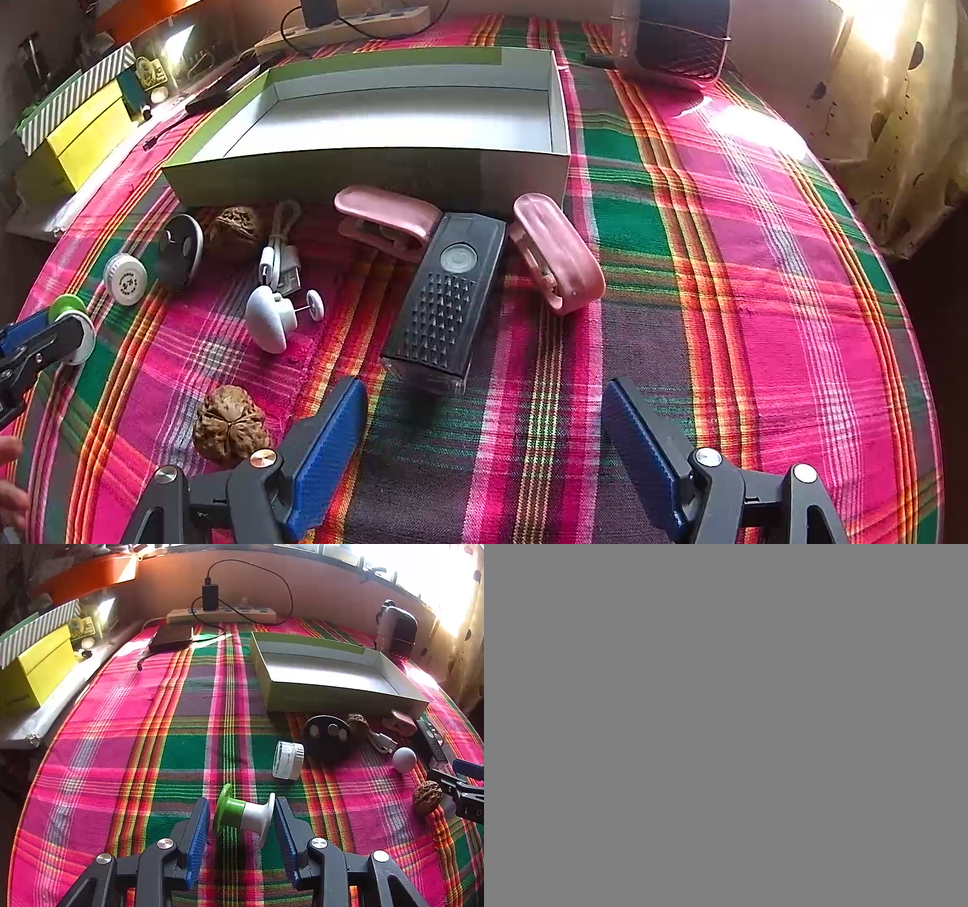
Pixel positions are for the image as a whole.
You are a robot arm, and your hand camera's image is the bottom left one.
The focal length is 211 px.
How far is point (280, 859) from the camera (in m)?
0.119
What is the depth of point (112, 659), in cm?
29.0
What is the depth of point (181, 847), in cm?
7.4
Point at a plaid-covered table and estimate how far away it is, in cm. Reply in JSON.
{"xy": [138, 756], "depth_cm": 16.6}
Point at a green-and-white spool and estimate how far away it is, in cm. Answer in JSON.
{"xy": [242, 816], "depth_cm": 11.1}
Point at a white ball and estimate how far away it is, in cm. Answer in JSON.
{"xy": [403, 759], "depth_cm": 15.4}
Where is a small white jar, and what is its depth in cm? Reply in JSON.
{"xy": [287, 760], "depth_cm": 14.2}
